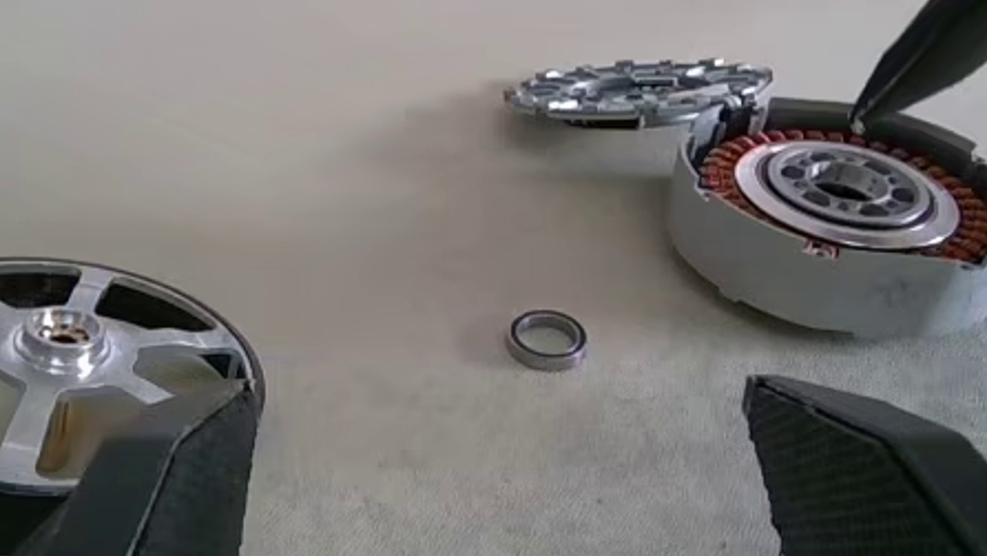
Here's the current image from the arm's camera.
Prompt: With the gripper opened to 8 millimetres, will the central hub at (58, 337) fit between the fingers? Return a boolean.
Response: false

